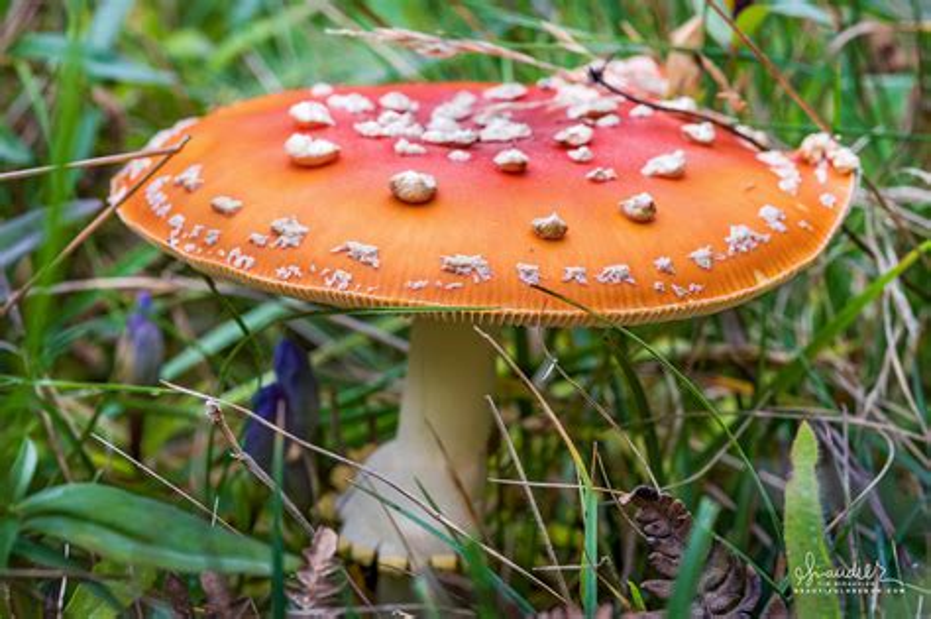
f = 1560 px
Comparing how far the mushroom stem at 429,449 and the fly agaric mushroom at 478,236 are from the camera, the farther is the mushroom stem.
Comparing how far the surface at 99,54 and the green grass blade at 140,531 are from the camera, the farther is the surface at 99,54.
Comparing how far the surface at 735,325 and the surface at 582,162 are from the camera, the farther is the surface at 735,325.
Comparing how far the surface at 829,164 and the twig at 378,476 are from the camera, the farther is the surface at 829,164.
